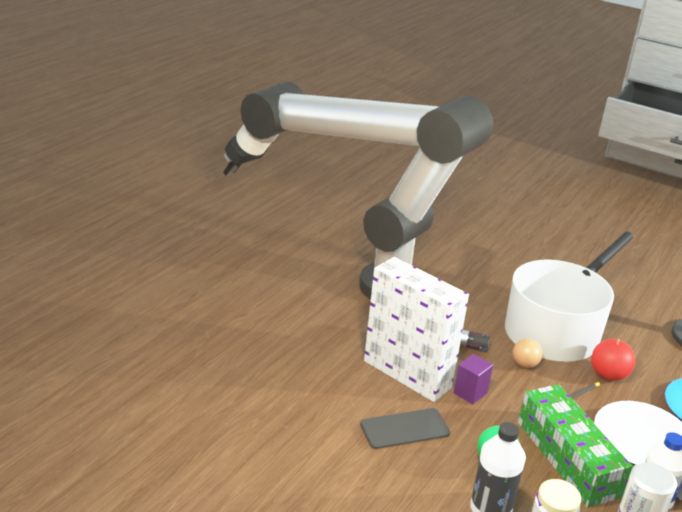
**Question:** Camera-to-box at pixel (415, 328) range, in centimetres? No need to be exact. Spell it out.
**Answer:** One hundred fifty-nine centimetres

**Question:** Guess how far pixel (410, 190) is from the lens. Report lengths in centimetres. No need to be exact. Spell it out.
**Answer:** One hundred seventy-five centimetres

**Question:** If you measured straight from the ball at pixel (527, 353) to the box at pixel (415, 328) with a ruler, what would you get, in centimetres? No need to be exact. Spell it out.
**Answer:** Twenty-six centimetres

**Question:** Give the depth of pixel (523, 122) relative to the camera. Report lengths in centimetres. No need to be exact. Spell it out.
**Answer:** Two hundred eighty-three centimetres

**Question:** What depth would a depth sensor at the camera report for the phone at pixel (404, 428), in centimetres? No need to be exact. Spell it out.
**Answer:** One hundred fifty-five centimetres

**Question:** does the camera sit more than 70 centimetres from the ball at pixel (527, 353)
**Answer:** Yep

